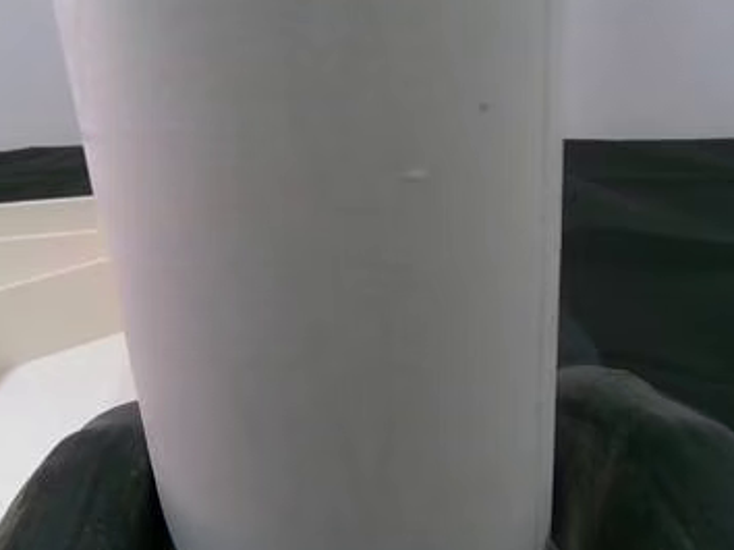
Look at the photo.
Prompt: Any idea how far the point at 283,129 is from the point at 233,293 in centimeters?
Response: 1.2cm

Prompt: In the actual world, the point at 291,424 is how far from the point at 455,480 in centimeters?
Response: 1.4cm

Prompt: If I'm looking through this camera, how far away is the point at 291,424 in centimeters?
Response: 6.1cm

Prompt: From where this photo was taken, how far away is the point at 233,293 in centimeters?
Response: 5.9cm

